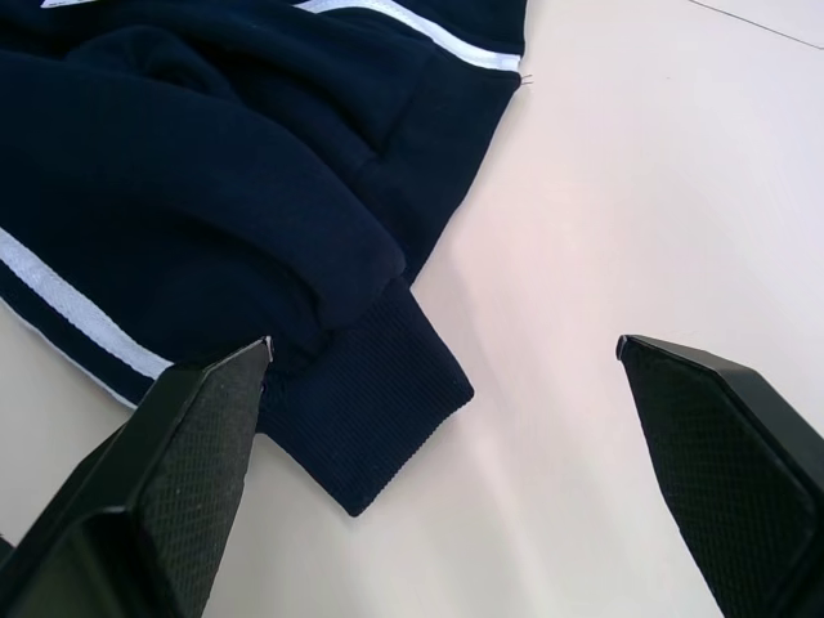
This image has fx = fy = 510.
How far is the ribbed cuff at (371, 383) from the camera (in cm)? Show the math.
Real span ≈ 5.4 cm
Endpoints: (297, 461), (429, 324)
Span in the image = √((429 − 297)² + (461 − 324)²) = 190 px
Depth = focal length × real span ÷ span in the image = 510 × 5.4 ÷ 190 = 14.5 cm
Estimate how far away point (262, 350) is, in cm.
10.1
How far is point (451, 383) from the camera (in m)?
0.150
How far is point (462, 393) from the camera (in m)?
0.150
